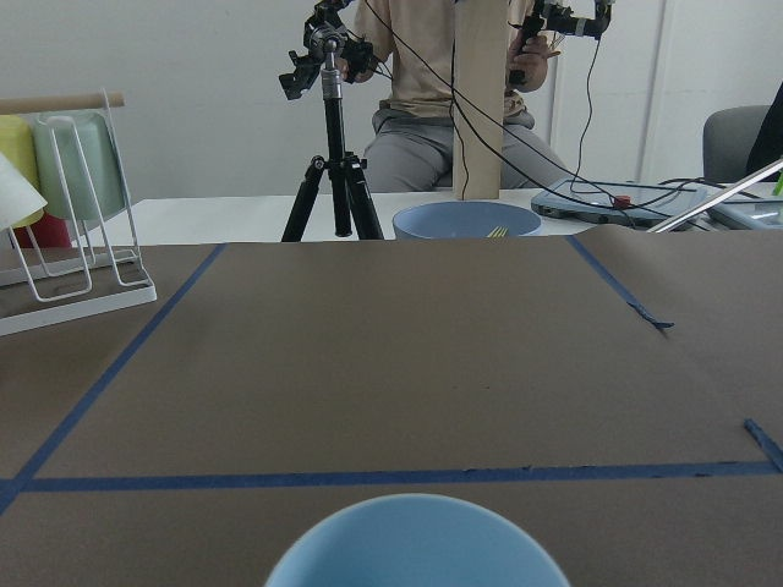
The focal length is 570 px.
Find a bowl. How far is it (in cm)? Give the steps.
Location: (460, 219)
Edges: (393, 219), (541, 219)
Apparent size = 541 - 393 = 148 px
True size ≈ 19.7 cm
Depth = focal length · true size / apparent size = 570 · 19.7 / 148 = 75.9 cm
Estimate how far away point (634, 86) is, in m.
2.401
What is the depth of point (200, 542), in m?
0.260
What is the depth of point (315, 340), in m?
0.436
